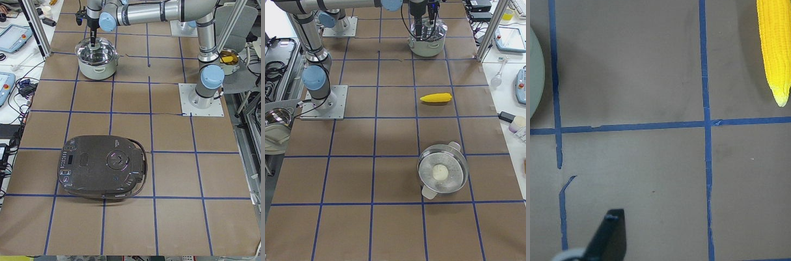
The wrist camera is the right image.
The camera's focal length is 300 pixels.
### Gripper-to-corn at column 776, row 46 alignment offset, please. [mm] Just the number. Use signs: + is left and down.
(-110, -115)

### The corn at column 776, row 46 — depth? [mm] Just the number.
447

